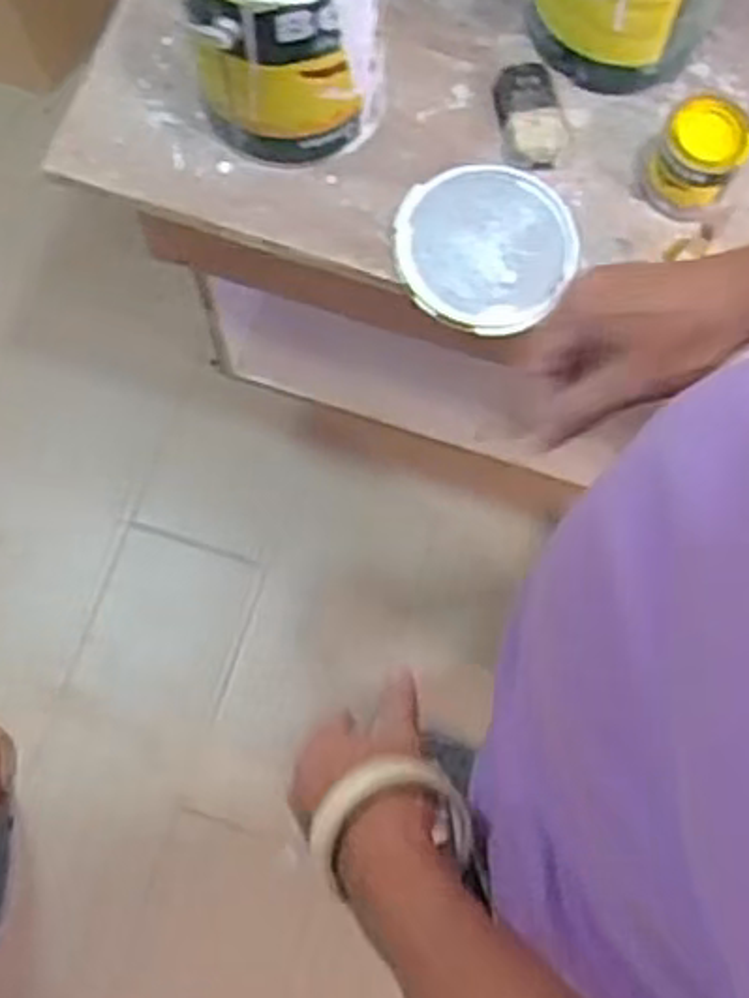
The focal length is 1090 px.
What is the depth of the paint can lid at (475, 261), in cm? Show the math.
Edges: (391, 251), (580, 251)
Physical span ≈ 16.6 cm
Span in the image = 580 - 391 = 189 px
Depth = focal length × physical span / span in the image = 1090 × 16.6 / 189 = 95.7 cm
